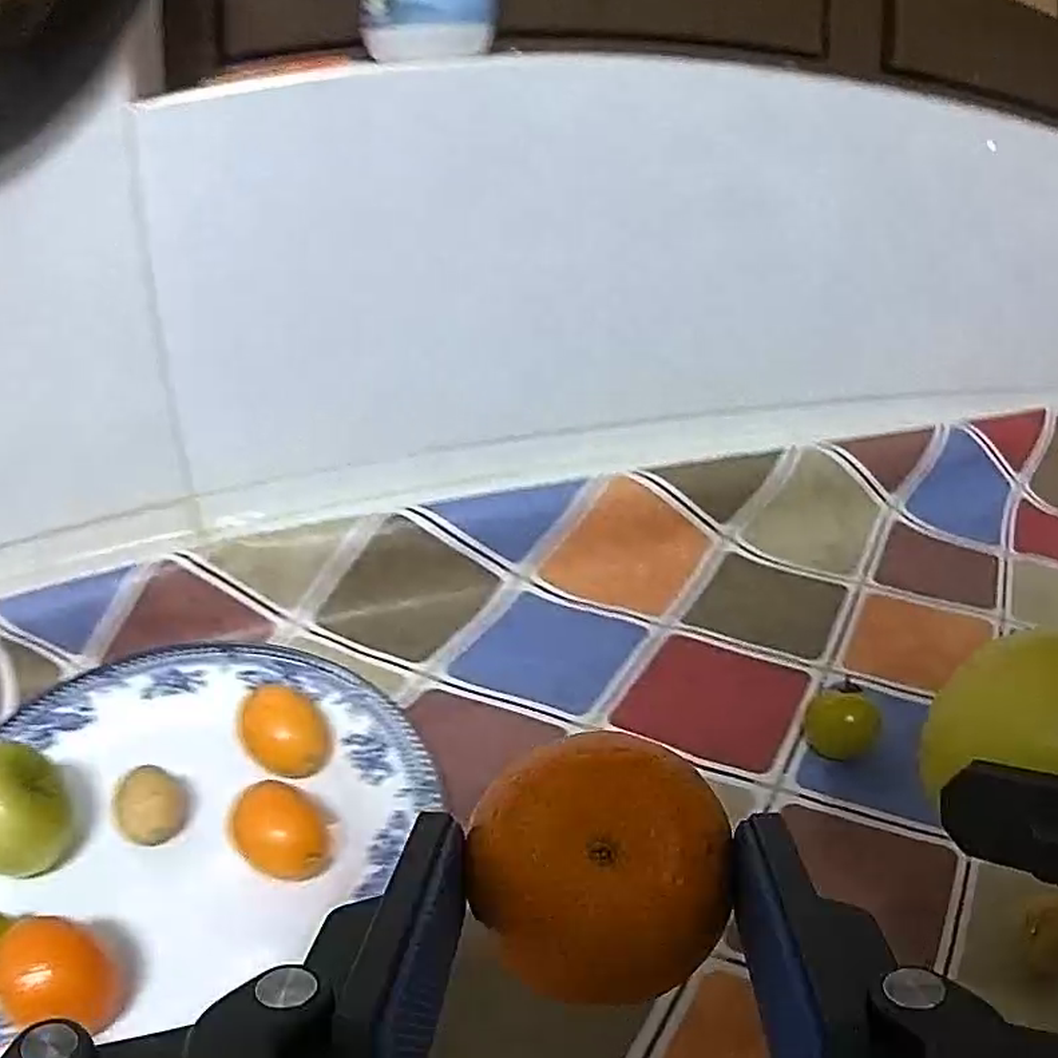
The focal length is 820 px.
Operator: If this photo is mirrored horizontally, which side of the green tomato at [841, 721] will the orange at [595, 841] be on, right or left?
Robot: Right.
Operator: Project the centers of the orange at [595, 841] and the green tomato at [841, 721] onto the image's horizontal axis. Which end of the resulting interval, right or left, comes from the green tomato at [841, 721]?
Robot: Right.
Operator: Suppose a half-photo thumbnail must exclude the part of the blue-and-white plate at [187, 915]. Which half, left or right, should it show?
Robot: Right.
